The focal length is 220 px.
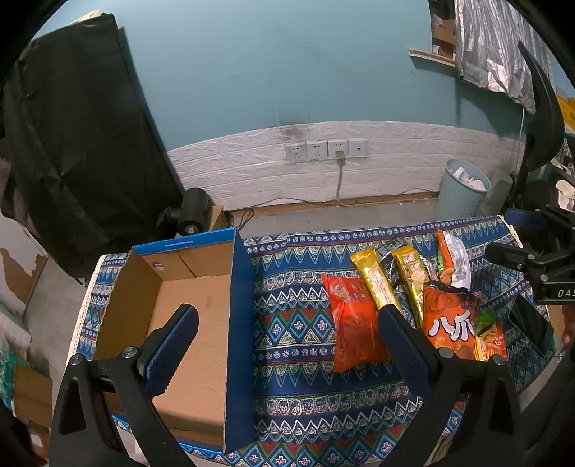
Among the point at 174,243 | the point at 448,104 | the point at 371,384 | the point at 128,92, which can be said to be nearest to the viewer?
the point at 371,384

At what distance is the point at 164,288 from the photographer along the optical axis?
0.41 meters

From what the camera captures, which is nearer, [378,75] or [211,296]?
[211,296]

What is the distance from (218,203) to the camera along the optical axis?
40.55 inches

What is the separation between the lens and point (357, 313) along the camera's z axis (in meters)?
0.28

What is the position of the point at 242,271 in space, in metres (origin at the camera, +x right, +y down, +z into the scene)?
(-0.066, 0.043, 0.320)

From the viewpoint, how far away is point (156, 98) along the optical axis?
60.9 centimetres

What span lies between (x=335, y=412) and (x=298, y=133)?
84.7cm

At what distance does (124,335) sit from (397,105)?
104.9 cm

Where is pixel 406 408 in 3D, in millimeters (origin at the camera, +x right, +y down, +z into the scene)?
(167, 231, 207)

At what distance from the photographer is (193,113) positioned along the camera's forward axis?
0.69 m

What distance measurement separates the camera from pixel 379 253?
35.8cm

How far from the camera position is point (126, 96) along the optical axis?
491 mm

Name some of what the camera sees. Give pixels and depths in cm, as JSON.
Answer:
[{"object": "cardboard box", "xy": [211, 335], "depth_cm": 33.4}, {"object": "patterned cloth", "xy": [295, 323], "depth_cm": 31.0}]

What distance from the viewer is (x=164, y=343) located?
7.1 centimetres

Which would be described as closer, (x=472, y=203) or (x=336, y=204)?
(x=472, y=203)

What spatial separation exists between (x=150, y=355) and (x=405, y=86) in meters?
0.95

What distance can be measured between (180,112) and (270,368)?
34.58 inches
